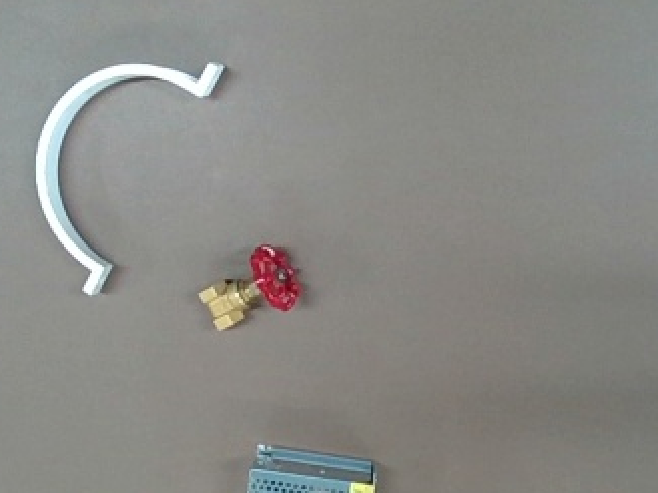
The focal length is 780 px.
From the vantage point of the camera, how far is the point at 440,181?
1.971 feet

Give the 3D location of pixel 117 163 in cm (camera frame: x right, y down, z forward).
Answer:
(-16.4, -6.3, 61.3)

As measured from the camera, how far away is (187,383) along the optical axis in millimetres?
626

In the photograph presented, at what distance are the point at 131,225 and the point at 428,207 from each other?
0.761ft

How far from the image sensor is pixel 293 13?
59.6 cm

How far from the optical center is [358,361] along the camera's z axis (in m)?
0.62

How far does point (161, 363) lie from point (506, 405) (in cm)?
28.1

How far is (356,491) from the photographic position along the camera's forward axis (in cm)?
58.8

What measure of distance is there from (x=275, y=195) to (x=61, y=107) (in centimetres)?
17.1

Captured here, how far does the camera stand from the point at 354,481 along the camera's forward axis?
588mm

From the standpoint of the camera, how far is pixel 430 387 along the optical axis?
24.23 inches

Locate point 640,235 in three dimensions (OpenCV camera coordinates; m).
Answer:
(0.238, -0.008, 0.596)

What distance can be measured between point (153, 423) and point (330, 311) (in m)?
0.17

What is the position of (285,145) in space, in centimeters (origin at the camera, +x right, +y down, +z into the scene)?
(-3.3, -7.6, 60.5)

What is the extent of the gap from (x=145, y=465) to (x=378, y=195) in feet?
0.97

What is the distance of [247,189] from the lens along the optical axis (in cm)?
60.9

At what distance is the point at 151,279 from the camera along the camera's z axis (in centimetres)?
62.0

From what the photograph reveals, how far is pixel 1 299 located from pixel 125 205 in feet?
0.43
